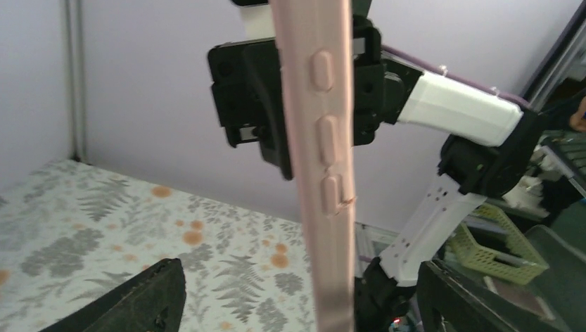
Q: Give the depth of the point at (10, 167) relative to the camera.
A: 631 mm
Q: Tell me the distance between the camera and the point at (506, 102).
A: 351 mm
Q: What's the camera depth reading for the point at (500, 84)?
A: 671 mm
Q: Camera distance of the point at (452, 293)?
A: 72 mm
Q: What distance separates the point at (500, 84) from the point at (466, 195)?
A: 411 mm
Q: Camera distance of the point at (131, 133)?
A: 782 mm
